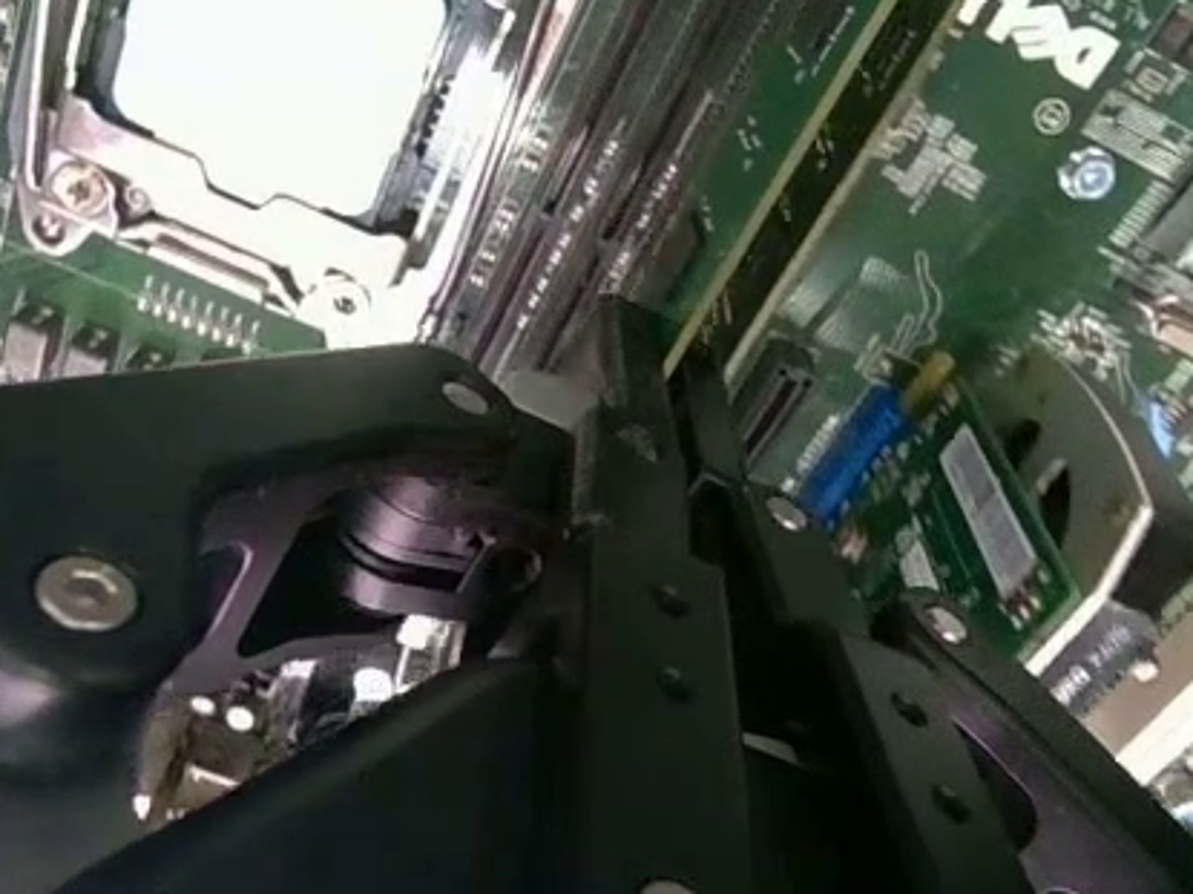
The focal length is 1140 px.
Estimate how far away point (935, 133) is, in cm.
17.6
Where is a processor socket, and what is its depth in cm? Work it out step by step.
Pixel: (291, 53)
Endpoints: (36, 13), (548, 71)
Apparent size = √((548 − 36)² + (71 − 13)²) = 515 px
Real size ≈ 7.8 cm
Distance from the camera = focal length × real size / apparent size = 1140 × 7.8 / 515 = 17.3 cm
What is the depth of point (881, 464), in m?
0.191
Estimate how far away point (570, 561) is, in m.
0.101
